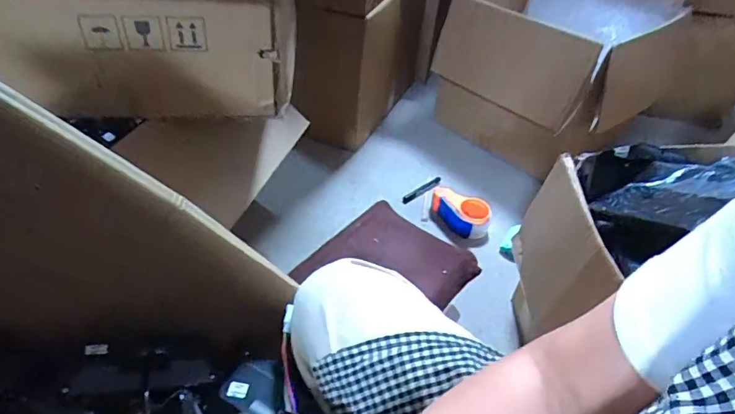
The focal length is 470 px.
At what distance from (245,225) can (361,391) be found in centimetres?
75.9

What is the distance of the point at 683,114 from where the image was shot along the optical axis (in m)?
1.645

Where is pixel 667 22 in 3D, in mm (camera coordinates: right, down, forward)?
(859, -530, 1359)

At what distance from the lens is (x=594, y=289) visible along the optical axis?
2.094 ft

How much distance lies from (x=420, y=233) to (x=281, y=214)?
0.439 metres

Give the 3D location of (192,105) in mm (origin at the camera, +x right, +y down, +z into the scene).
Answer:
(-289, -167, 784)

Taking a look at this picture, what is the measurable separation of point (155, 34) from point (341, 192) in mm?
742

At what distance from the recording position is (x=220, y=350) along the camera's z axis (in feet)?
2.033

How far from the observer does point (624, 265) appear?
2.079 ft

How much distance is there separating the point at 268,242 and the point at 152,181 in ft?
2.339

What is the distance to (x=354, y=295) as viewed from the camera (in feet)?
1.798

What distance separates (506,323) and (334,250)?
0.425 meters

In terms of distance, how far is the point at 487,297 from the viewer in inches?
41.38

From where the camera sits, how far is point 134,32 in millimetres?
687

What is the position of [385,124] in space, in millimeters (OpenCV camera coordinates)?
(63, -295, 1692)

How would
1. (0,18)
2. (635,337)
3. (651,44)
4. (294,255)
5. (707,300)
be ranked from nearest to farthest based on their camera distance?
(707,300), (635,337), (0,18), (294,255), (651,44)

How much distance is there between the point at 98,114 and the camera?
786 mm

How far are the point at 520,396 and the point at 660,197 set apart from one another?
0.506 metres

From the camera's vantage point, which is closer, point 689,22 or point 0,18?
point 0,18

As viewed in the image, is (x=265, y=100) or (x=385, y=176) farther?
(x=385, y=176)

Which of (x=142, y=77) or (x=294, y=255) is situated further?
(x=294, y=255)

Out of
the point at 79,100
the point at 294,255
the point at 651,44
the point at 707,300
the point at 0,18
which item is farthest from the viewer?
the point at 651,44

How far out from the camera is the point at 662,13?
142.1 centimetres
